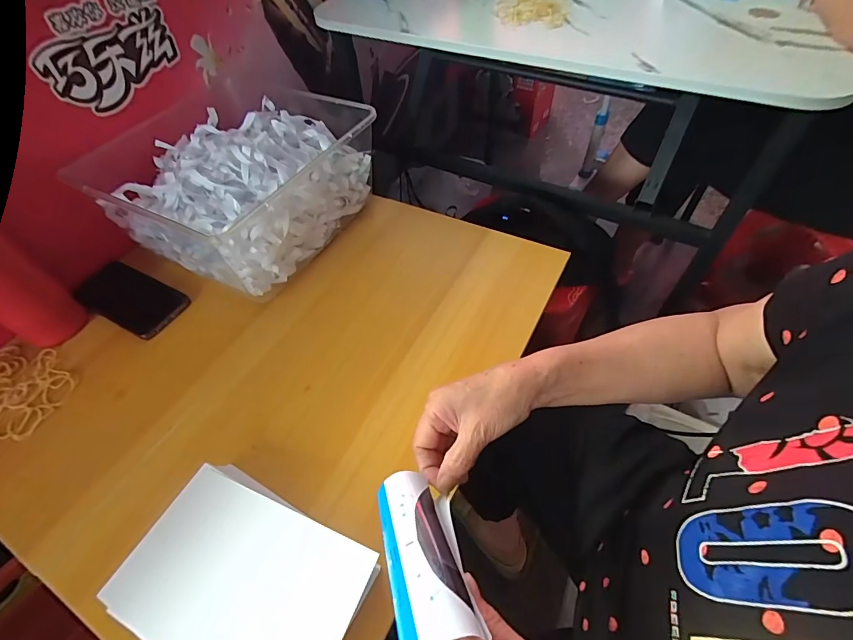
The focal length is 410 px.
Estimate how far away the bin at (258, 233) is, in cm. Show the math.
Edge pixels: (60, 177), (369, 177)
Real size ≈ 44.6 cm
Size in the image = 369 - 60 = 309 px
Distance from the camera = focal length · real size / size in the image = 410 · 44.6 / 309 = 59.2 cm
